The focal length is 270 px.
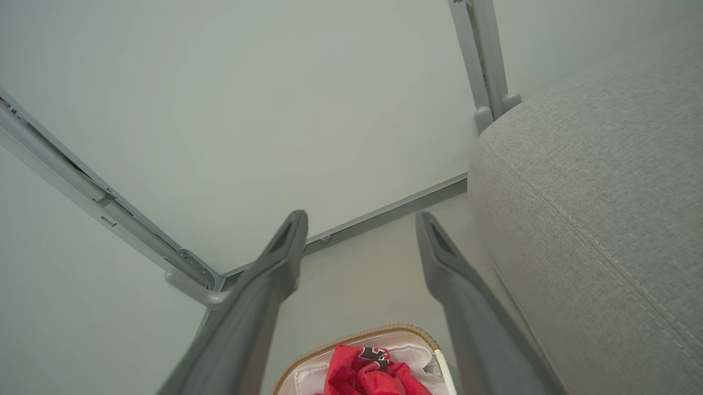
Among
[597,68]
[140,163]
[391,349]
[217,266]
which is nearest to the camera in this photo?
[597,68]

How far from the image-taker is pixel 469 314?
2.58 inches

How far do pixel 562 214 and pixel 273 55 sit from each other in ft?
1.994

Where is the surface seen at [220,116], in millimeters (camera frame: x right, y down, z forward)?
(-325, -252, 650)

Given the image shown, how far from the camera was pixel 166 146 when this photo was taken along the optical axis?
692 millimetres

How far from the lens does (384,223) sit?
35.91 inches

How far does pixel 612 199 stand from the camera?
8.50 inches

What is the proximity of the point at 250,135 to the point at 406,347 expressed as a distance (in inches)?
23.91

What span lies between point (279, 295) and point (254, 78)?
0.652 m

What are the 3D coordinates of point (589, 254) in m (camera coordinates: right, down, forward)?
(0.196, 0.030, 0.216)

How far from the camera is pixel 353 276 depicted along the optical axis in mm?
808

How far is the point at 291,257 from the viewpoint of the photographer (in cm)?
8.9

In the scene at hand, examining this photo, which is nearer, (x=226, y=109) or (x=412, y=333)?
(x=412, y=333)

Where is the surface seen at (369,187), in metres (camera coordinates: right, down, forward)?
(0.050, -0.090, 0.788)

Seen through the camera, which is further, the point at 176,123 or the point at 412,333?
the point at 176,123

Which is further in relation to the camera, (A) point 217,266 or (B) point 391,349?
(A) point 217,266

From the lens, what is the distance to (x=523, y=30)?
555 millimetres

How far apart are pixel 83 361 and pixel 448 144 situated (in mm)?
987

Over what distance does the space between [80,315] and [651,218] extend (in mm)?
934

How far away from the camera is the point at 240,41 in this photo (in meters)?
0.555

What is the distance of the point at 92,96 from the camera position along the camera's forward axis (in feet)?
1.962

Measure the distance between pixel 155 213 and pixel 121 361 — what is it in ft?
1.396

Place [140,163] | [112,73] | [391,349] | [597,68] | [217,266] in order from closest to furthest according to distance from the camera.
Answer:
[597,68] < [391,349] < [112,73] < [140,163] < [217,266]
